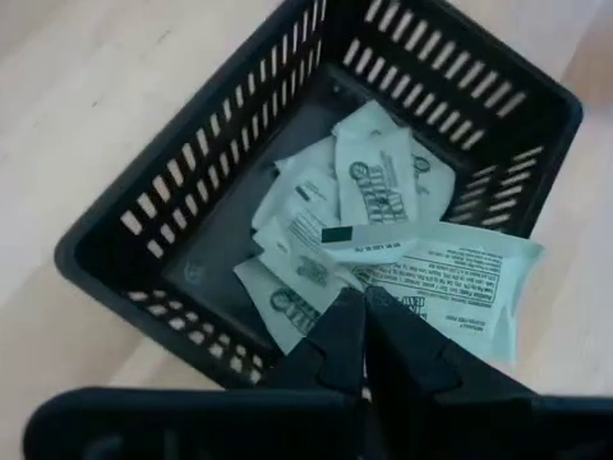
Question: Can you see whether the point at (575, 220) or the point at (503, 99) is farther from the camera?
Answer: The point at (575, 220).

Question: Can you see whether the point at (590, 228) or the point at (293, 364) is farther from the camera?
Answer: The point at (590, 228).

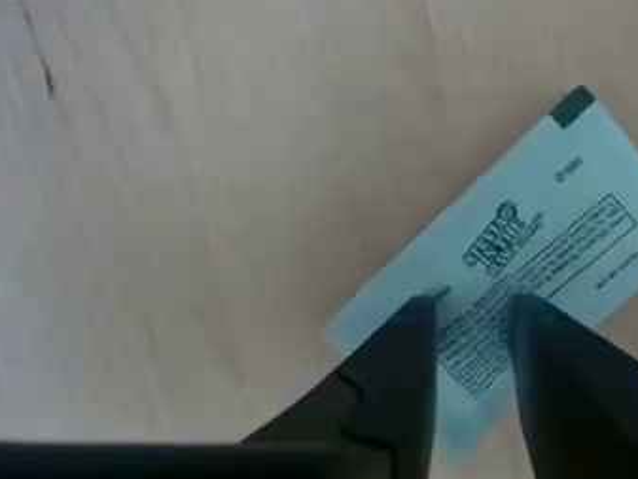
Question: Can you see whether the point at (582, 216) or the point at (106, 345) is farther from the camera?
Answer: The point at (106, 345).

